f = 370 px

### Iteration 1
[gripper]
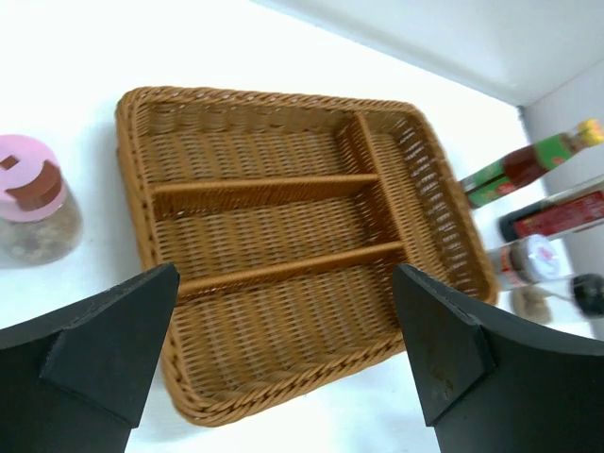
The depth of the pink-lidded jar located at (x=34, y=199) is 22 centimetres.
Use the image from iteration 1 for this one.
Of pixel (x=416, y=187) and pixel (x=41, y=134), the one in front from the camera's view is pixel (x=41, y=134).
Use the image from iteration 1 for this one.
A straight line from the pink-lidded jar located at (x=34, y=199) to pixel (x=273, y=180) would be 19 centimetres long.

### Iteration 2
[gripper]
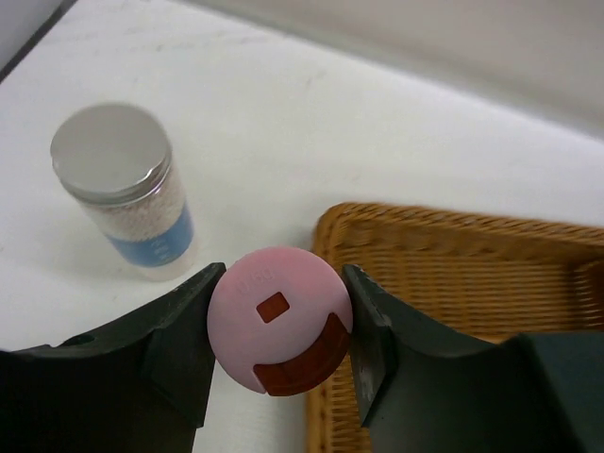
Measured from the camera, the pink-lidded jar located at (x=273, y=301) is 11 centimetres away.
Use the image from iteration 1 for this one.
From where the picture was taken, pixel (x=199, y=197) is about 34 centimetres away.

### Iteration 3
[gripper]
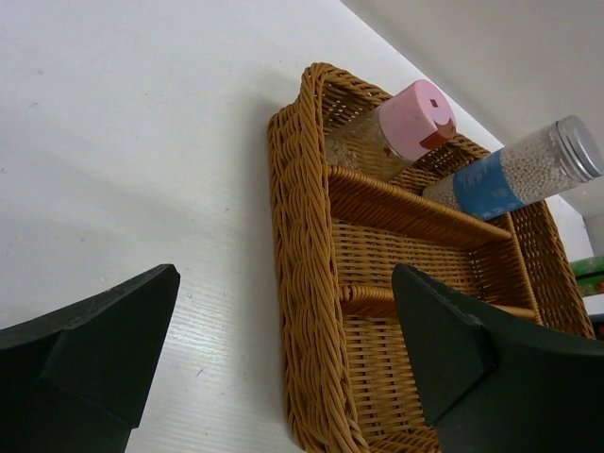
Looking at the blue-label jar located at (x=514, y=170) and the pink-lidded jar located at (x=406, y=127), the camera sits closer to the pink-lidded jar.
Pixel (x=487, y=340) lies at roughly 8 centimetres from the camera.

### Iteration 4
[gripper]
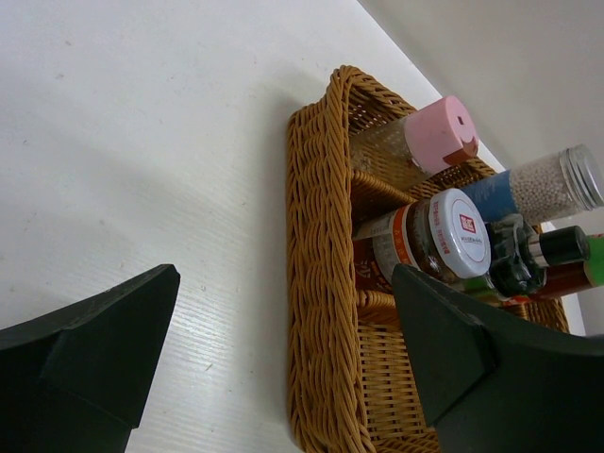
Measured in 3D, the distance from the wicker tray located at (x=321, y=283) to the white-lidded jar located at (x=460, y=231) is 10 centimetres.
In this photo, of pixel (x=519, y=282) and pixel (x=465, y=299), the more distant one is pixel (x=519, y=282).
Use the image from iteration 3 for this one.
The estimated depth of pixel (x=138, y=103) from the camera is 25 centimetres.
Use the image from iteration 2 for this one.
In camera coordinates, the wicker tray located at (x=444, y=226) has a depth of 30 centimetres.
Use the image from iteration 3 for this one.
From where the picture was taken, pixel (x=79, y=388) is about 9 centimetres away.
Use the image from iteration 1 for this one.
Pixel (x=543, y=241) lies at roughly 47 centimetres from the camera.
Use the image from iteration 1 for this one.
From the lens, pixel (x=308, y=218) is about 43 centimetres away.
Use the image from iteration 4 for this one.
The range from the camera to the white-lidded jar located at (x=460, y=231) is 24 centimetres.
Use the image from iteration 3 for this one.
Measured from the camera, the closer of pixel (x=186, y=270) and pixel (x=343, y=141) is pixel (x=186, y=270).
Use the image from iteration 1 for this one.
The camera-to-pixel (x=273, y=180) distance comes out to 36 centimetres.
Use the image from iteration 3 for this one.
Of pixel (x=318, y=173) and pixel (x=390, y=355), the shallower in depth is pixel (x=318, y=173).
